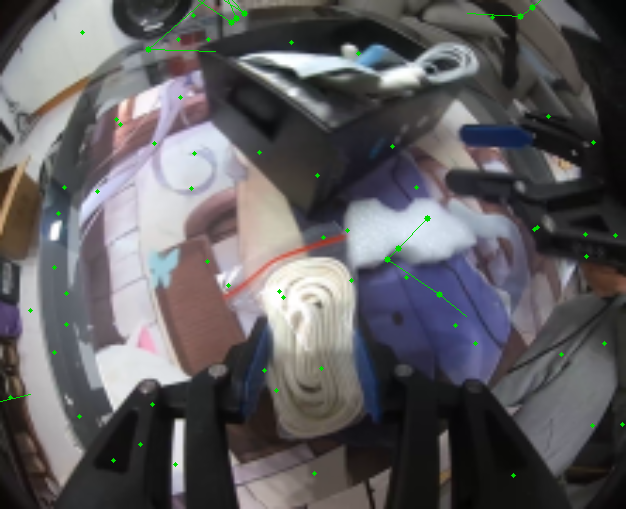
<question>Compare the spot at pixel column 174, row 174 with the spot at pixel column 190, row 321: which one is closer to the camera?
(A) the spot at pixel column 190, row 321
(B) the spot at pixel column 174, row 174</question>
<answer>A</answer>
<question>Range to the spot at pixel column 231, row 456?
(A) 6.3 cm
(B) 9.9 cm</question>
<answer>B</answer>
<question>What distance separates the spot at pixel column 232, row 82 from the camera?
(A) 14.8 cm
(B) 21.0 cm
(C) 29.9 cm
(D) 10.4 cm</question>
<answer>D</answer>
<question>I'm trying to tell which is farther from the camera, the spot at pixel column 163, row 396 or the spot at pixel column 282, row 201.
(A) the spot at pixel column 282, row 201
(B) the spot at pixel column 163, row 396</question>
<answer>A</answer>
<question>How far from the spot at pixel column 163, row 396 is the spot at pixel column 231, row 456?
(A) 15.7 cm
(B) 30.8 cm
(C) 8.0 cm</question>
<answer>C</answer>
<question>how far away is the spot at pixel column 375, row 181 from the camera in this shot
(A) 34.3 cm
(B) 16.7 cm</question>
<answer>B</answer>
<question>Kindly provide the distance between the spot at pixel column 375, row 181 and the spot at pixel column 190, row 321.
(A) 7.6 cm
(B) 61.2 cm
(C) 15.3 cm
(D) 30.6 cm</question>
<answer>C</answer>
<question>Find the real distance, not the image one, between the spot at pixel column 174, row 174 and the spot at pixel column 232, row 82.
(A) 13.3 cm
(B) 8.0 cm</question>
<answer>B</answer>
